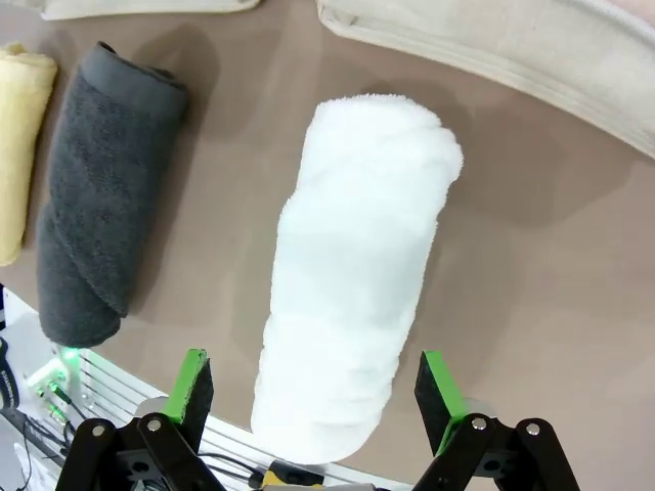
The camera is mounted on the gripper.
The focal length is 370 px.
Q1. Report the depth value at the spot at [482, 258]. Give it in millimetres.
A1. ~225 millimetres.

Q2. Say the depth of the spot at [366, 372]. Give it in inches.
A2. ~7.4 inches.

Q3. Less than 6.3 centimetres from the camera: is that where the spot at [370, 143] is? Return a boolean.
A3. False

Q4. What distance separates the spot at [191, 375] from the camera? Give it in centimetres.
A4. ~11.1 centimetres.

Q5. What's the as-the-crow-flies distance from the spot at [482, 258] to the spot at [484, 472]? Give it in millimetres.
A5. ~158 millimetres.

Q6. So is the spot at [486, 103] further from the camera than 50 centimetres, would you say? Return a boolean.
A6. False

